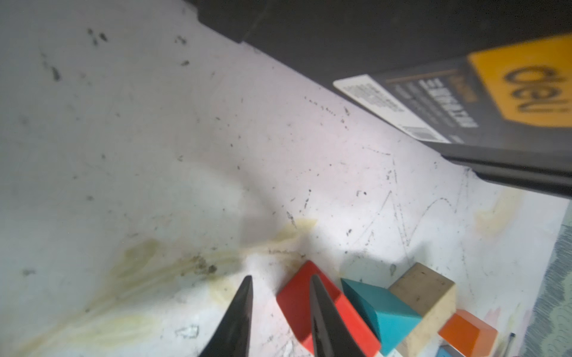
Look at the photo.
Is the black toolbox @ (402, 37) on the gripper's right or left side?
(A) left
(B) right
B
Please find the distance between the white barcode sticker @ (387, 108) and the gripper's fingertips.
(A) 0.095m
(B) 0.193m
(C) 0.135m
A
